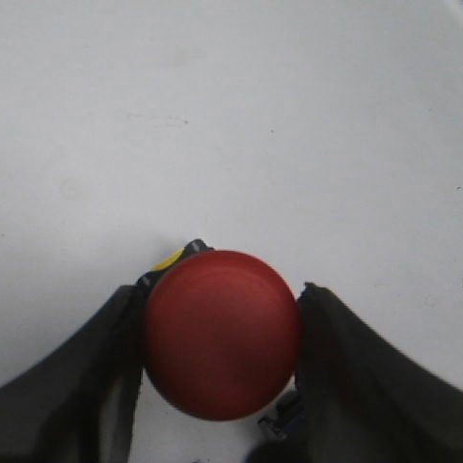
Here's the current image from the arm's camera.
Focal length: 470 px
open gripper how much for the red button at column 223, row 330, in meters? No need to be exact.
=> My estimate is 0.04 meters.
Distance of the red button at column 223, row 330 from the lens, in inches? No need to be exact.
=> About 4 inches.
